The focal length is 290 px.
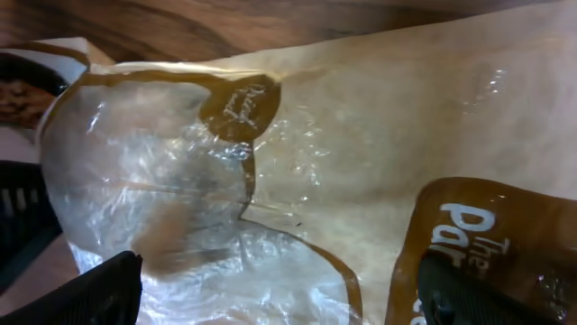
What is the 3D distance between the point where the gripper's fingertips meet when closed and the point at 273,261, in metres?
0.010

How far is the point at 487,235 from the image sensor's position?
0.265 ft

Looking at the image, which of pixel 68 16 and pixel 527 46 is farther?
pixel 68 16

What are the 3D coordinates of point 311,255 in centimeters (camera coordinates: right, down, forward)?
(0.9, 3.2, 10.0)

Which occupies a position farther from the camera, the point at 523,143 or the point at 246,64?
the point at 246,64

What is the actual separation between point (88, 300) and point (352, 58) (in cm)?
9.5

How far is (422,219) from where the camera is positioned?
87 millimetres

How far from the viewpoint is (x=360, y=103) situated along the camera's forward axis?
0.281ft

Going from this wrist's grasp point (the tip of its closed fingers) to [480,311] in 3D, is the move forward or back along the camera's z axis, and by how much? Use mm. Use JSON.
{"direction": "back", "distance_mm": 28}

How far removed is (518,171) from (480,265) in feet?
0.094

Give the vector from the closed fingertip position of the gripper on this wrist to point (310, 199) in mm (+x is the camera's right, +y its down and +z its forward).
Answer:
(8, -22, 1)

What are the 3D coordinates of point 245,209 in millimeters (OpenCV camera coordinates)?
(-14, 17, 102)

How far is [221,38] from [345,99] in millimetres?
51

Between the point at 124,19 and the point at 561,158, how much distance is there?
15.4 centimetres

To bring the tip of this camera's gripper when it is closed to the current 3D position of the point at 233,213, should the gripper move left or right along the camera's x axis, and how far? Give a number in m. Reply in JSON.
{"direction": "left", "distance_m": 0.019}

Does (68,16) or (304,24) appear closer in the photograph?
(304,24)

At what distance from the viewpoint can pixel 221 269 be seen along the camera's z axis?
10.9 centimetres

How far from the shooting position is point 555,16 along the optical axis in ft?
0.220

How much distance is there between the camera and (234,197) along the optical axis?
102 mm

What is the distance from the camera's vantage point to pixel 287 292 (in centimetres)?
10.5

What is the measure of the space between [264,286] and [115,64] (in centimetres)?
10.9

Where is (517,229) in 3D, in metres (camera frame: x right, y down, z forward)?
(0.063, 0.018, 0.078)

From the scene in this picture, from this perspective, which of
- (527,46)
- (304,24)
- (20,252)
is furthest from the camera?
(20,252)

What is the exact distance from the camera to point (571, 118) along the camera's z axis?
0.227 feet

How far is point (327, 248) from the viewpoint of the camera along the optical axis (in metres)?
0.098

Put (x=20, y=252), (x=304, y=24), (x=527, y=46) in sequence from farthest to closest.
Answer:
(x=20, y=252) → (x=304, y=24) → (x=527, y=46)

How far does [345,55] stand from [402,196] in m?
0.046
